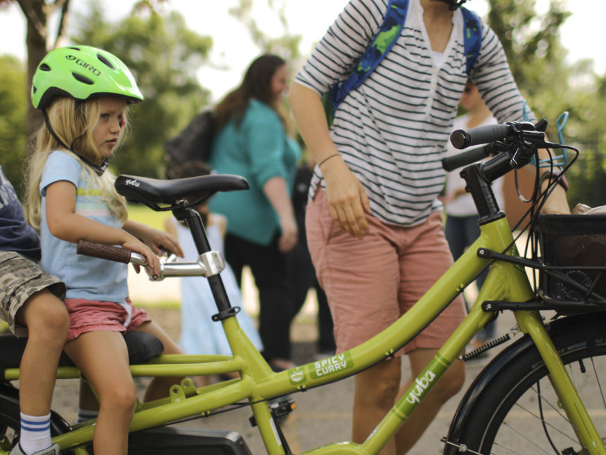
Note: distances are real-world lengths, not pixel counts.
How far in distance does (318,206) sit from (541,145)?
85 cm

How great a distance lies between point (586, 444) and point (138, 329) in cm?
144

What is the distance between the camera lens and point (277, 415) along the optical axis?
249cm

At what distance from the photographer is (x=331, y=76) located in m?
2.68

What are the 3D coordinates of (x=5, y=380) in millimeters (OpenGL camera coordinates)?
(-917, -471, -2437)

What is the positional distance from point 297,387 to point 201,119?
305 cm

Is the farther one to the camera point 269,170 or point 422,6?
point 269,170

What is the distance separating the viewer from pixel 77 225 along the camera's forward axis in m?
2.33

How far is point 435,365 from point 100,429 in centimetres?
103

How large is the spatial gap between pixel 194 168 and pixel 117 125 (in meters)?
2.34

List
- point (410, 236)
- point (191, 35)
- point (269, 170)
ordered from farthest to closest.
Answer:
point (191, 35)
point (269, 170)
point (410, 236)

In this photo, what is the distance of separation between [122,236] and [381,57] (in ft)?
3.45

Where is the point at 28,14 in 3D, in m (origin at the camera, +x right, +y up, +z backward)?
(-2.17, 1.67, -6.33)

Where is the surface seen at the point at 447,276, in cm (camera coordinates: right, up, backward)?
(45, -15, -246)

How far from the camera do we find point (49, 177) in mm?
2406

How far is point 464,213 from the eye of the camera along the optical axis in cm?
648

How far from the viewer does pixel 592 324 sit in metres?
2.37

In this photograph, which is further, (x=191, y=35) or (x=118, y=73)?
(x=191, y=35)

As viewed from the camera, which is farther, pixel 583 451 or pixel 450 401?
pixel 450 401

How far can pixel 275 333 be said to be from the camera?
18.1 feet

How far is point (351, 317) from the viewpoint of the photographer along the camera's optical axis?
2713 millimetres

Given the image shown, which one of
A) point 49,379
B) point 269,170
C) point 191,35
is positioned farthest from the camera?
point 191,35

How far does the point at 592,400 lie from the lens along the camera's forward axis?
471 centimetres
